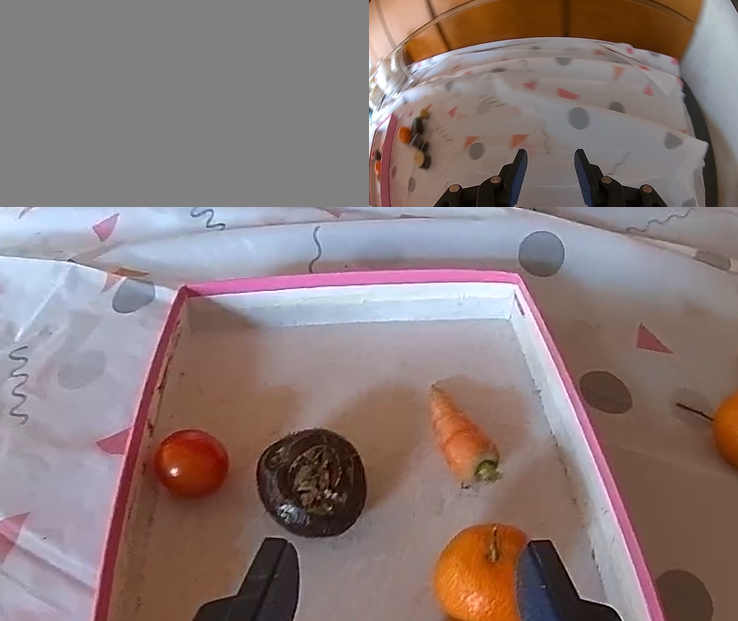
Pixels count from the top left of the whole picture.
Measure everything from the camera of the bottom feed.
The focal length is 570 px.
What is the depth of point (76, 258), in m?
0.34
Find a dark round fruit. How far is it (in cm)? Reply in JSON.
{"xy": [310, 483], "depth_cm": 20.9}
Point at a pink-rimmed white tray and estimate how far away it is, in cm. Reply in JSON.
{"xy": [580, 425], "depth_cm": 23.4}
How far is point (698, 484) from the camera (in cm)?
25.2
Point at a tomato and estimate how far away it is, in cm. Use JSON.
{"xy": [192, 462], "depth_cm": 21.6}
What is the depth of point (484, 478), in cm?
24.4
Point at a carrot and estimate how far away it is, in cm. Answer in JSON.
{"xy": [460, 444], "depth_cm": 23.3}
